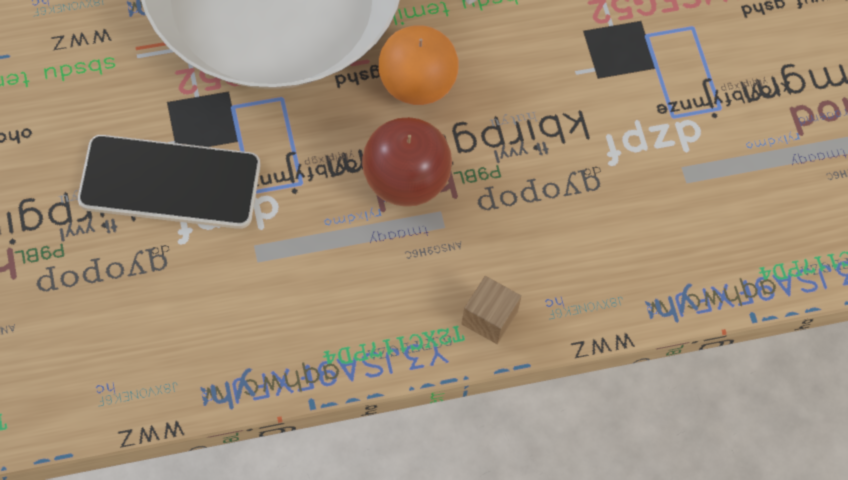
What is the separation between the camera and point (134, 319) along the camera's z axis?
1.62 meters

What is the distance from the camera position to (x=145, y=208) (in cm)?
165.3

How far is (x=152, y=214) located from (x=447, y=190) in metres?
0.26

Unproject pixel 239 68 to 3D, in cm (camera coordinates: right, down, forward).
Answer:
(-16.7, -15.6, 172.4)

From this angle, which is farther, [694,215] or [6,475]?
[694,215]

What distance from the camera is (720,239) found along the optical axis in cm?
167.7

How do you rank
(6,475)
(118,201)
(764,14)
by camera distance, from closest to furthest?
(6,475) < (118,201) < (764,14)

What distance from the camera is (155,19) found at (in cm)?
170.2

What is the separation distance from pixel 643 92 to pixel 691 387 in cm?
89.2

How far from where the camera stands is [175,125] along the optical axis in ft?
5.58

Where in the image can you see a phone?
[169, 181]

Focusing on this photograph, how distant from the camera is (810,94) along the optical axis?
1.75 meters

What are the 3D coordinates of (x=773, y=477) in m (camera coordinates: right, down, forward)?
(0.460, 0.313, 2.501)

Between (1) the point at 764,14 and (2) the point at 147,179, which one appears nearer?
(2) the point at 147,179

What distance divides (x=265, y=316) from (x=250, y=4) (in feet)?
1.03

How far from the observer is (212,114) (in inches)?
67.19

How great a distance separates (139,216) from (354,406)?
25.6 centimetres

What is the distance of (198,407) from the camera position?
1.58 metres
